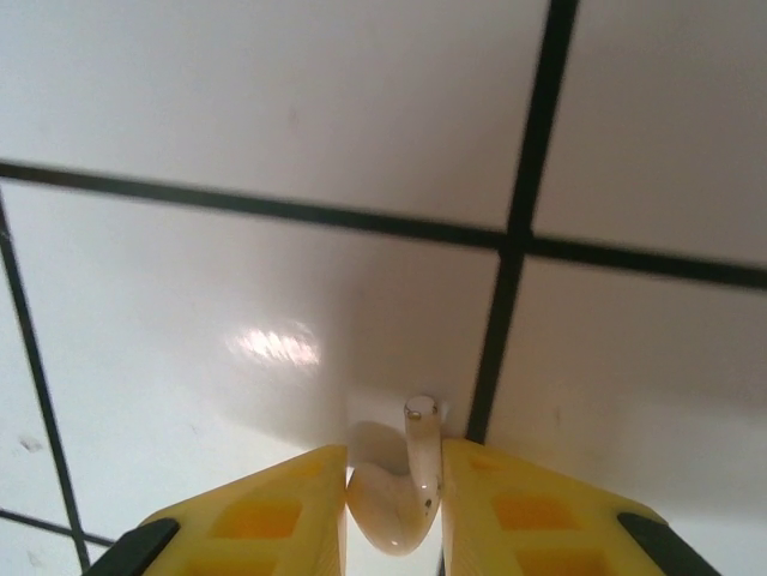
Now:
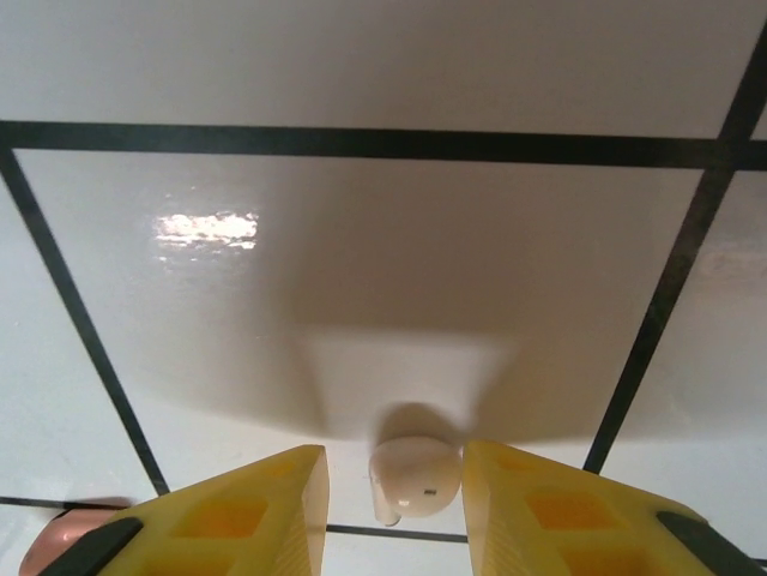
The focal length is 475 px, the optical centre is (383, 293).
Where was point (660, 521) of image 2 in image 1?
on the gripper
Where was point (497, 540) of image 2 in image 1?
on the gripper
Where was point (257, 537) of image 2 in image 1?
on the gripper
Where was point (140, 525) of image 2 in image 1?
on the gripper
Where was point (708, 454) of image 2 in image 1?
out of view
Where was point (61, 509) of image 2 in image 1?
out of view
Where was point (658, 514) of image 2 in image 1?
on the gripper
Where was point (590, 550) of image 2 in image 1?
on the gripper
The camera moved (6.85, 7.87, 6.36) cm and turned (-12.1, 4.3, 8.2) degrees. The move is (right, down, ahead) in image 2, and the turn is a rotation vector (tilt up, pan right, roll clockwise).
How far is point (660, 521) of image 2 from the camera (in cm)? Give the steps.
Match in image 1: it moves with the camera, so can't triangulate
Depth by eye ≈ 6.0 cm
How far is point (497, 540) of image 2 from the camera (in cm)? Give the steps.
Match in image 1: it moves with the camera, so can't triangulate
Depth by eye ≈ 6.6 cm
